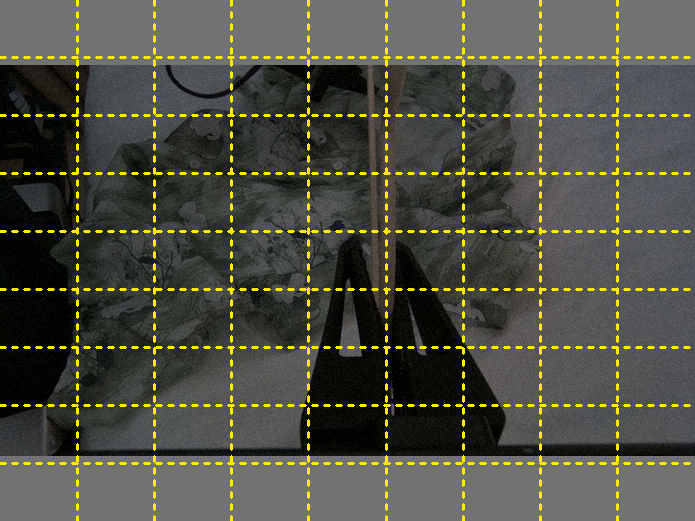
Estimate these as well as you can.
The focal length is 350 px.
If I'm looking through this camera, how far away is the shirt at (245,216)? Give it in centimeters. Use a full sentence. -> The estimated depth of the shirt at (245,216) from the camera is 42.4 cm.
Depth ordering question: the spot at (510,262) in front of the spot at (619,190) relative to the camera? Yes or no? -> Yes
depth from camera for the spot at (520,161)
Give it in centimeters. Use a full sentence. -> Along the camera's viewing axis, the spot at (520,161) is 41.6 cm out.
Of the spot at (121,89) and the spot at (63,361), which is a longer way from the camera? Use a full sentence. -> Of the spot at (121,89) and the spot at (63,361), the more distant from the viewpoint is the spot at (121,89).
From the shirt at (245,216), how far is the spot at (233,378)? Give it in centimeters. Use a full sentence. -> The 3D distance between the shirt at (245,216) and the spot at (233,378) comes to 18.9 cm.
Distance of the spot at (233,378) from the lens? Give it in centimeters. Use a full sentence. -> The spot at (233,378) has a depth from the camera of 34.1 cm.
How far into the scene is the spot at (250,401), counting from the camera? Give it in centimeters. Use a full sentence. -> The estimated depth of the spot at (250,401) from the camera is 33.0 cm.
